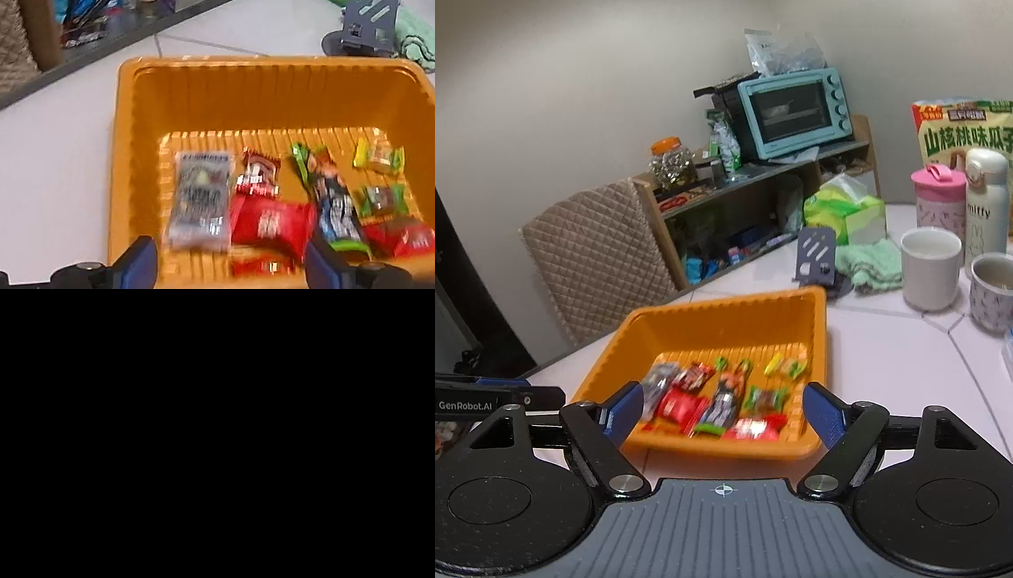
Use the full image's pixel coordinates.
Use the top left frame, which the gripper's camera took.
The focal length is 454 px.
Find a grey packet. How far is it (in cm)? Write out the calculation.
Position in the image: (200, 200)
Opposite edges: (173, 198), (230, 202)
Size in pixels = √((230 − 173)² + (202 − 198)²) = 57 px
Actual size ≈ 4.2 cm
Distance from the camera = focal length × actual size / size in pixels = 454 × 4.2 / 57 = 33.5 cm
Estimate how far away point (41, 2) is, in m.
0.87
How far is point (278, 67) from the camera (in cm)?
38.5
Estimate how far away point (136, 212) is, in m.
0.28
